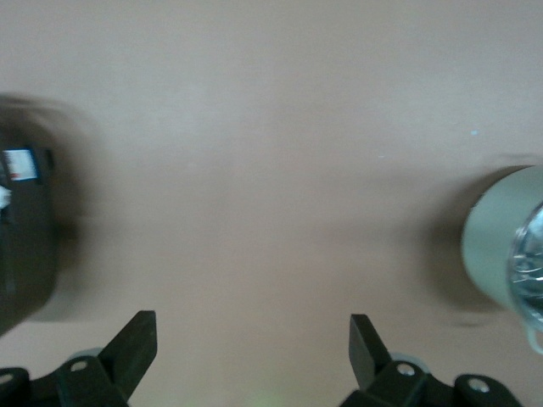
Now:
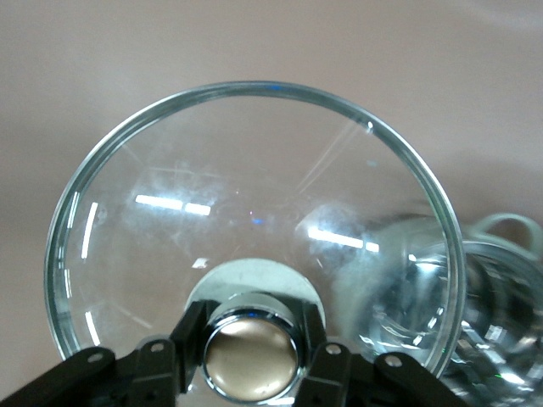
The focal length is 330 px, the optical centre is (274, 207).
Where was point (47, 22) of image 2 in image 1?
[170, 69]
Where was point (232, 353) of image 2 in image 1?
out of view
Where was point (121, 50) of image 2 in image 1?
[239, 80]
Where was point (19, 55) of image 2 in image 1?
[149, 103]
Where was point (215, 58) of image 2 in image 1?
[323, 70]
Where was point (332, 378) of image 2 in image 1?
on the gripper
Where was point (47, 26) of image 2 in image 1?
[169, 73]
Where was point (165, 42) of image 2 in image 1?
[277, 65]
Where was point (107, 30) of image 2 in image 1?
[223, 65]
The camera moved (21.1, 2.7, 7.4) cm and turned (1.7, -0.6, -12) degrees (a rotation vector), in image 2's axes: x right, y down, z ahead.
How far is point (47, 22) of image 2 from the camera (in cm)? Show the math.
In image 1: (170, 69)
Lens distortion: small
With the camera's turn undone = (170, 69) rotated by (-1.7, 0.6, 12) degrees = (204, 63)
Shift in x = 204 − 47 = 157 px
Pixels from centre = 204 − 274 = -70 px
Depth = (focal length × move right − pixels from centre × move ahead) / shift = (330 × 21.1 − (-70) × 7.4) / 157 = (6963 − (-518)) / 157 = 7481 / 157 = 47.6 cm
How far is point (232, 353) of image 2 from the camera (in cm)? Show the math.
In image 1: out of view, so can't triangulate
Depth by eye ≈ 13.0 cm
